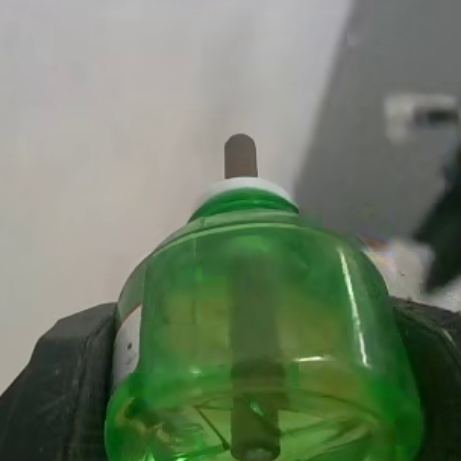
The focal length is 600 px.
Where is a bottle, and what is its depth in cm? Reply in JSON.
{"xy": [264, 393], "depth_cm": 7.0}
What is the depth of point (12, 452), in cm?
6.4
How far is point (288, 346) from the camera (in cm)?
6.9
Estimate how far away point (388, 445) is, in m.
0.076
